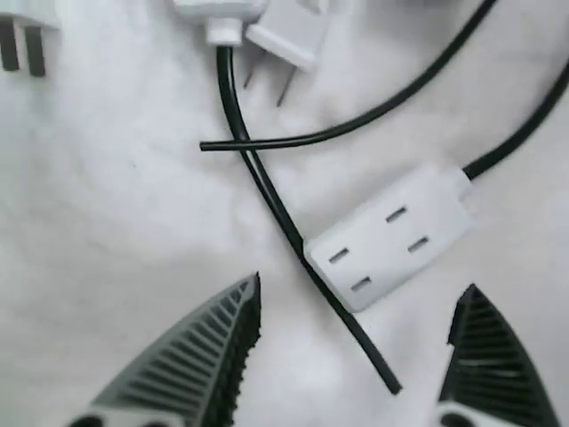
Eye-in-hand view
Depth reading at the spot at pixel (276,274)? A rough figure will do. Tell me briefly. -> The depth is 154mm.
the depth at the spot at pixel (493,74)? A rough figure will do. Tell me briefly. -> The camera is 132mm from the spot at pixel (493,74).
From where this photo was taken, how far away is the spot at pixel (220,297)? A rough figure will do. Tell me briefly. -> About 111mm.
